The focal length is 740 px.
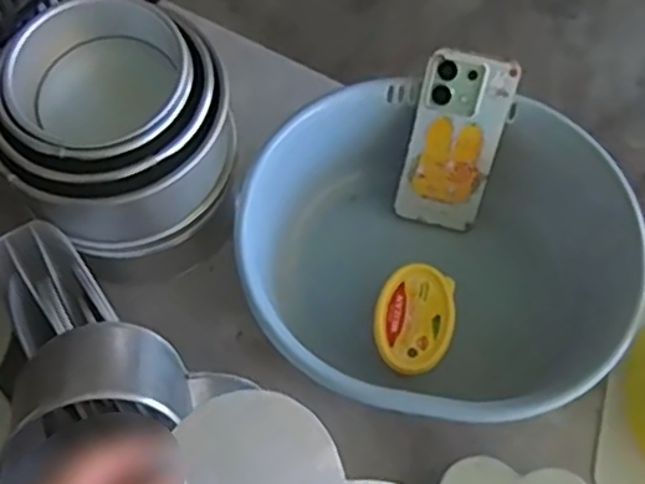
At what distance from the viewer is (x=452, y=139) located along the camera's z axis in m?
0.655

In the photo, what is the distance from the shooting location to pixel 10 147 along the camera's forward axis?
1.760 ft

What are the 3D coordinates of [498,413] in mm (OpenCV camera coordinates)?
(126, 123, 533)

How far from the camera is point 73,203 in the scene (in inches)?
21.15

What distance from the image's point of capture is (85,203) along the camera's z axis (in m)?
0.536

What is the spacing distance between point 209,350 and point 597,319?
32.9cm

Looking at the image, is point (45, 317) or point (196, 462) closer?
point (196, 462)

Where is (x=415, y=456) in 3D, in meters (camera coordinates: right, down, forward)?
(0.078, 0.178, 0.621)

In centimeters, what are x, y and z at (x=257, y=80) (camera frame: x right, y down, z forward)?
(-6.8, -17.1, 78.3)

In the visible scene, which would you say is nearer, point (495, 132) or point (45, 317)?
point (45, 317)

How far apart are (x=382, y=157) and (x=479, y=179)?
0.303 feet

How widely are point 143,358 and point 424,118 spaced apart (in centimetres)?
31.6

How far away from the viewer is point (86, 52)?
2.122ft

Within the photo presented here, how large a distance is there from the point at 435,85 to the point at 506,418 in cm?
28.1

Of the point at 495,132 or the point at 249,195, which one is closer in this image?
the point at 249,195

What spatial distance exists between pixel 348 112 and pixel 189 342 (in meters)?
0.250

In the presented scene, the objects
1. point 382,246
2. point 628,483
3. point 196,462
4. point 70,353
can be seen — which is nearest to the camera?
point 196,462

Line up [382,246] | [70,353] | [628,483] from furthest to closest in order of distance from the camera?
1. [382,246]
2. [628,483]
3. [70,353]

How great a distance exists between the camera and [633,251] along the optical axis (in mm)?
592

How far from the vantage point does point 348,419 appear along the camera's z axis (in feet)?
2.090

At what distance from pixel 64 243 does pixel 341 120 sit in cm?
25.6

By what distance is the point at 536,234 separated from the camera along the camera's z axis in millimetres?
663

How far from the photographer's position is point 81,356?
1.606 ft
